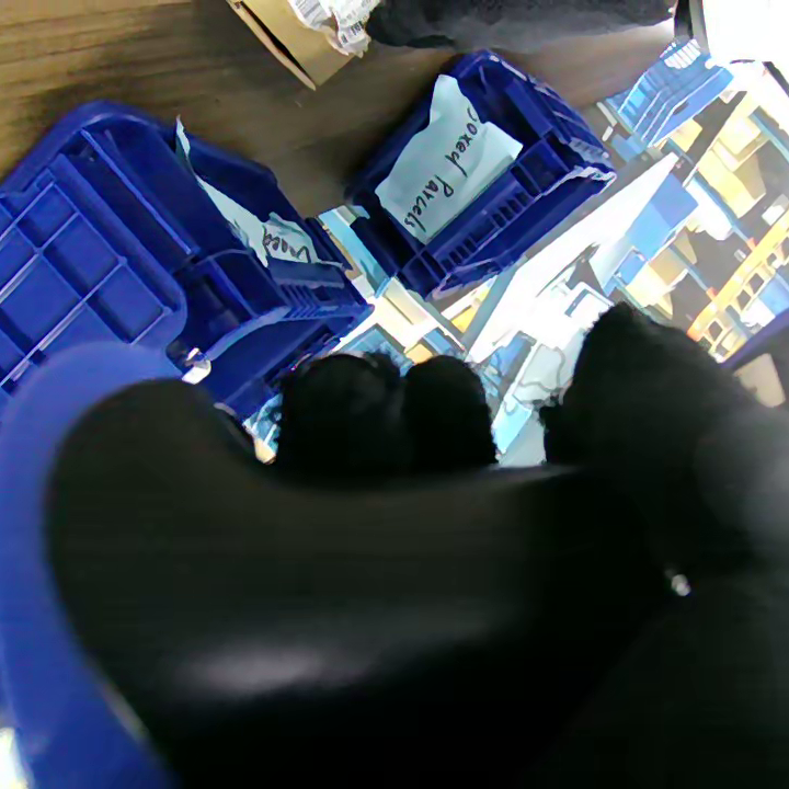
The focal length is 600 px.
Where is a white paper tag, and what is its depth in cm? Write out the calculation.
Position in the image: (455, 157)
Endpoints: (386, 209), (478, 117)
Size in pixels = √((478 - 386)² + (209 - 117)²) = 130 px
True size ≈ 12.3 cm
Distance from the camera = focal length × true size / size in pixels = 600 × 12.3 / 130 = 56.8 cm
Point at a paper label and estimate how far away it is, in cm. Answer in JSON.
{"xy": [274, 237], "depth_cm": 40.1}
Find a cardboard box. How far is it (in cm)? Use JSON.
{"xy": [299, 45], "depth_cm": 30.6}
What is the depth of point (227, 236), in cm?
30.2
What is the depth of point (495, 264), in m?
0.780
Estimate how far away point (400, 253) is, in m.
0.617
